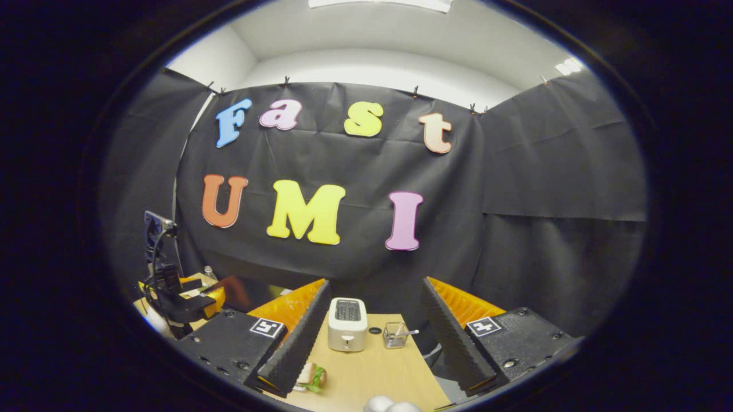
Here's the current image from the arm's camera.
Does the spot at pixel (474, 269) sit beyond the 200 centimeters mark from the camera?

No.

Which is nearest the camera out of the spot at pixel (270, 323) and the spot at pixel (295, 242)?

The spot at pixel (270, 323).

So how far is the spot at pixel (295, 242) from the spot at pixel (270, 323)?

Roughly 78.9 centimeters.

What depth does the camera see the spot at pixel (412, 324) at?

Roughly 80.3 centimeters.

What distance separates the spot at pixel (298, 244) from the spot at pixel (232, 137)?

Roughly 78.5 centimeters.

